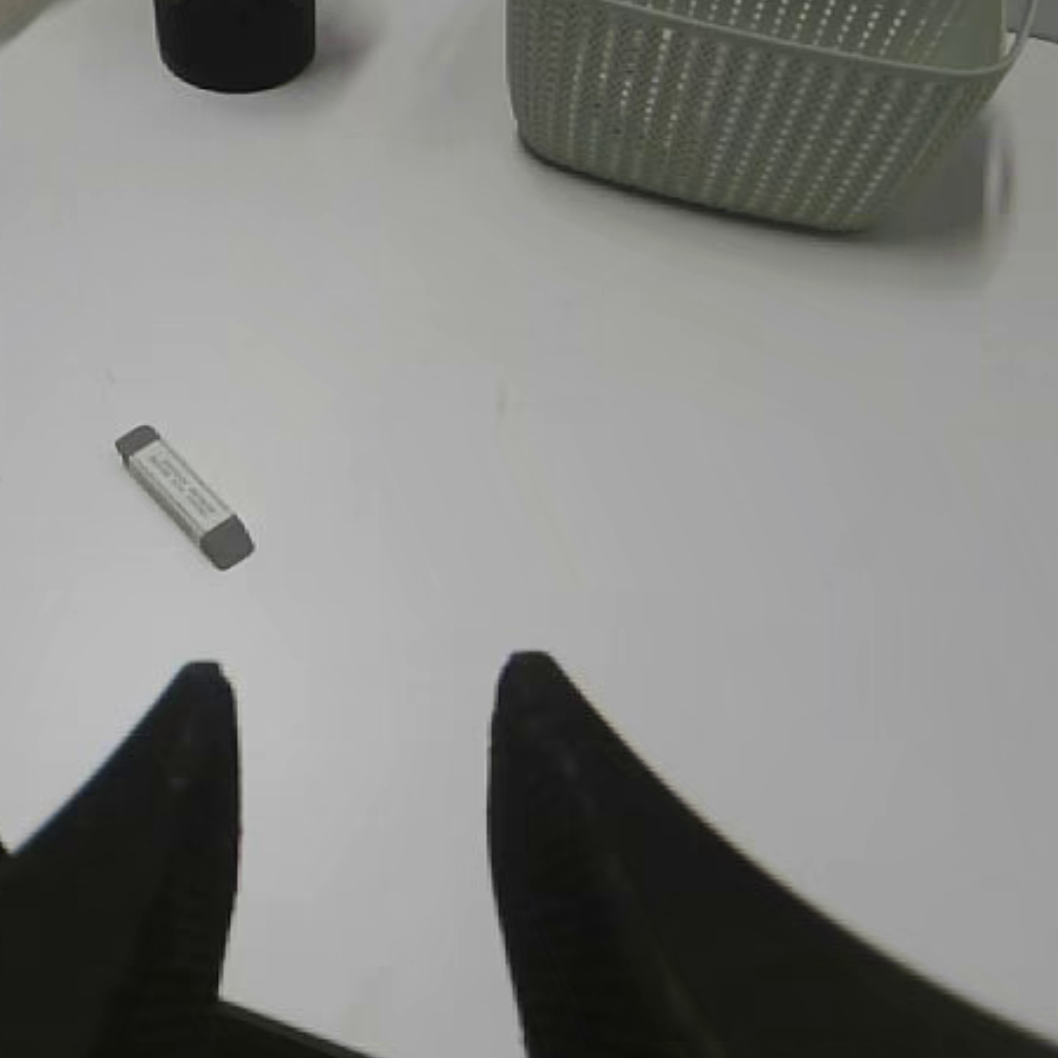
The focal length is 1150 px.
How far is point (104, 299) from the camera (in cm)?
45.0
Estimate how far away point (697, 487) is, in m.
0.408
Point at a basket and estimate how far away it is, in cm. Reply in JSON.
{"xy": [758, 85], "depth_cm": 43.8}
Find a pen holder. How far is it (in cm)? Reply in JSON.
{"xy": [231, 29], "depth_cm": 51.0}
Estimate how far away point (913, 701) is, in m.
0.362
